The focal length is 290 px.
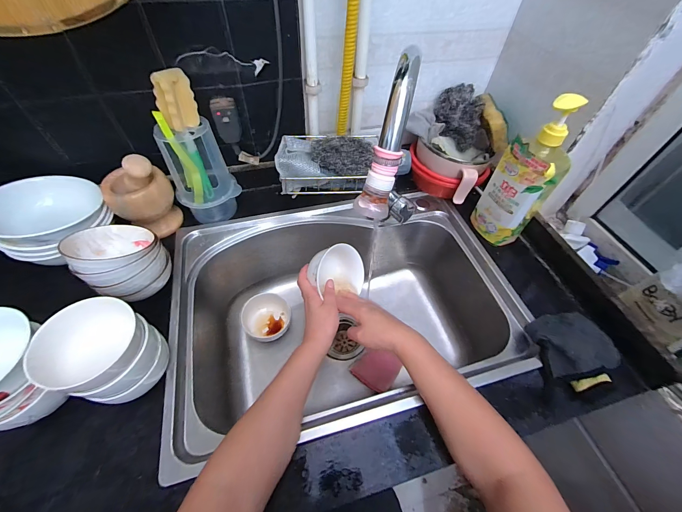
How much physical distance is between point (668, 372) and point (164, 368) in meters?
0.72

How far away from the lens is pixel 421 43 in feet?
1.77

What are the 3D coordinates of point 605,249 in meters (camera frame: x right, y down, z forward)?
(0.522, -0.014, 0.576)

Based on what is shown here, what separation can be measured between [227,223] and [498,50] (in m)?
0.66

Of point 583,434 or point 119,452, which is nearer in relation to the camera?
point 119,452

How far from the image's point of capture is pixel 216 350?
0.57m

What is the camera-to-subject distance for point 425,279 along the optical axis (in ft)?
2.26

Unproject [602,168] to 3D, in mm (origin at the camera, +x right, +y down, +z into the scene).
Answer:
(490, -165, 548)

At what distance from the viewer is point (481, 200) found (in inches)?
22.91

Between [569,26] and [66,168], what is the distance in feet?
2.91

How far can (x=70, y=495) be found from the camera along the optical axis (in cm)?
35.2

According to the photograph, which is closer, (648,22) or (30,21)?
(30,21)

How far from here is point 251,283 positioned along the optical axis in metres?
0.67

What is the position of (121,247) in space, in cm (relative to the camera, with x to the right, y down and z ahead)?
(-35.2, -1.4, 46.8)

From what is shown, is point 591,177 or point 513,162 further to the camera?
point 591,177

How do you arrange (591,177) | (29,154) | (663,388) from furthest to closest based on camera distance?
(591,177), (29,154), (663,388)

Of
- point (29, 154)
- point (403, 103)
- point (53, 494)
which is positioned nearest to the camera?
point (403, 103)

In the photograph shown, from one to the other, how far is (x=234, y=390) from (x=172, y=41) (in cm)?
59.2

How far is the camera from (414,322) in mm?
695

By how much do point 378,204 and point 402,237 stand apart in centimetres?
37.1

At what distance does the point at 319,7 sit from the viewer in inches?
17.94

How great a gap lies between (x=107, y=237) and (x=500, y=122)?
71.3 centimetres

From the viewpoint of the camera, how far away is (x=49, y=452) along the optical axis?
0.38 metres
